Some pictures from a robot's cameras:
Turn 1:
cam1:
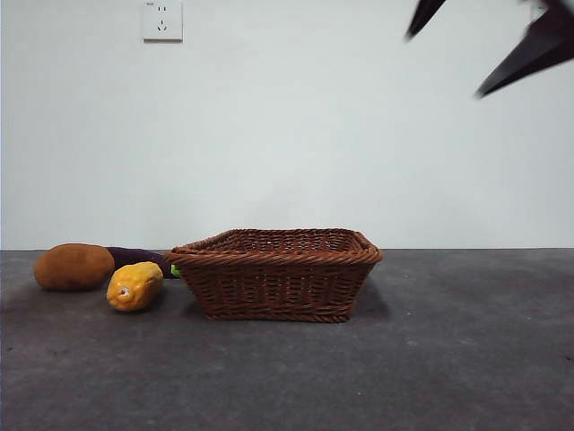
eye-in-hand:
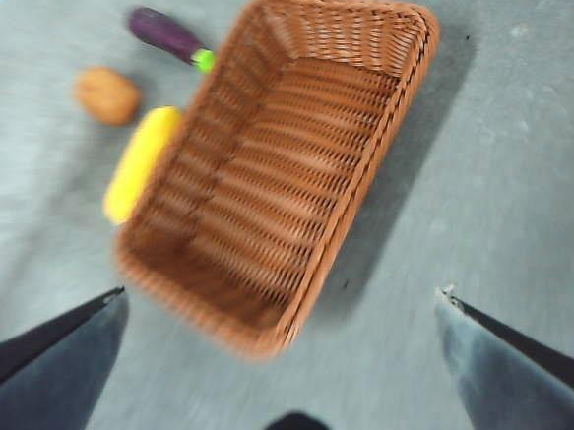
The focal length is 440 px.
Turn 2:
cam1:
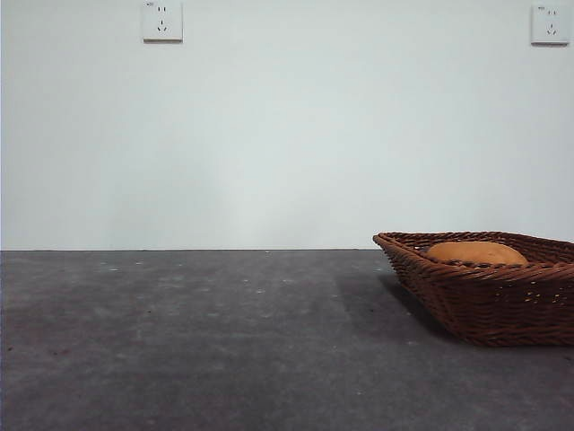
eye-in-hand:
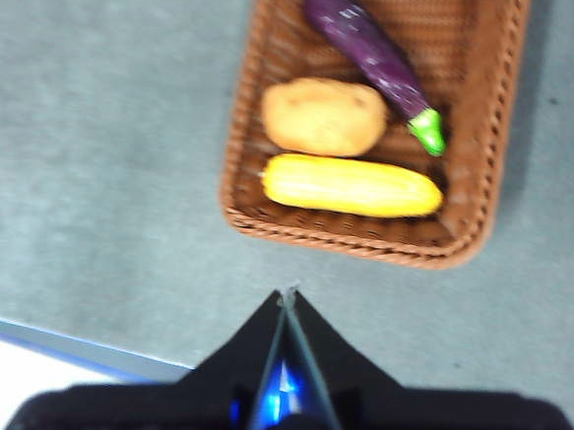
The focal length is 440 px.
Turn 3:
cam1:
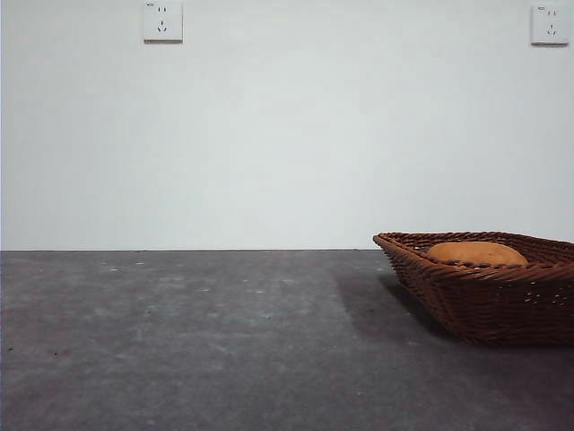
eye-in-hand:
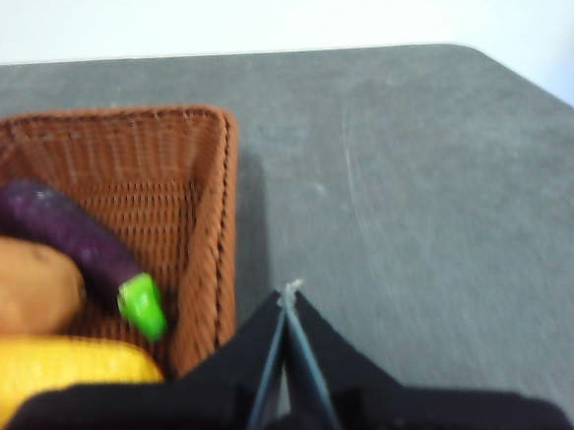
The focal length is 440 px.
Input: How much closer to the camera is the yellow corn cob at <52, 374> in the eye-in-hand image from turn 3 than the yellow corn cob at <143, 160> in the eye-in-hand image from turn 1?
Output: 25.2 centimetres
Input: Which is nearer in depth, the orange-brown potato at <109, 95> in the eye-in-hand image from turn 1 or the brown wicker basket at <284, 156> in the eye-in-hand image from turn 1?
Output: the brown wicker basket
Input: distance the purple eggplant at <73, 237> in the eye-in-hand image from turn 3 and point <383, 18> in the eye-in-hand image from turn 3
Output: roughly 59.9 centimetres
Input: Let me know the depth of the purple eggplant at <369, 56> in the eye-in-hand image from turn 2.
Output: roughly 33.4 centimetres
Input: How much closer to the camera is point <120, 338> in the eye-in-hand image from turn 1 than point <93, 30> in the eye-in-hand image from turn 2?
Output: 37.3 centimetres
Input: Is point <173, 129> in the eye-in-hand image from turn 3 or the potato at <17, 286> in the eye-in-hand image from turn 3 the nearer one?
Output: the potato at <17, 286> in the eye-in-hand image from turn 3
